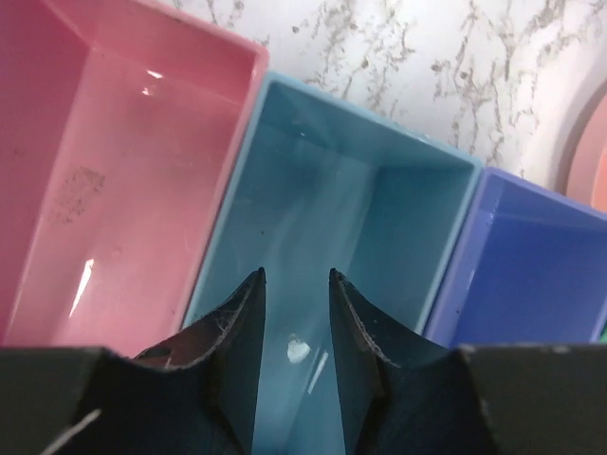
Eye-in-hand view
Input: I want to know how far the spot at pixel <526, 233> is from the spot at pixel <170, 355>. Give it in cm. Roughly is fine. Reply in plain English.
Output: Taking depth into account, the spot at pixel <526, 233> and the spot at pixel <170, 355> are 18 cm apart.
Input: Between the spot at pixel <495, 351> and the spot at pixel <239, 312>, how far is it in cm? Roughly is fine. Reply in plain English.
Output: The direct distance between the spot at pixel <239, 312> and the spot at pixel <495, 351> works out to 8 cm.
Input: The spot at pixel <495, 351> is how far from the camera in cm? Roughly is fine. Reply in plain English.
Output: Relative to the camera, the spot at pixel <495, 351> sits at a depth of 3 cm.
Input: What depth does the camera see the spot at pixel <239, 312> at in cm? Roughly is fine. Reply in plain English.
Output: In this image, the depth of the spot at pixel <239, 312> is roughly 10 cm.
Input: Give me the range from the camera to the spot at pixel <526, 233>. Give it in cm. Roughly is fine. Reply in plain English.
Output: The camera's distance to the spot at pixel <526, 233> comes out to 19 cm.
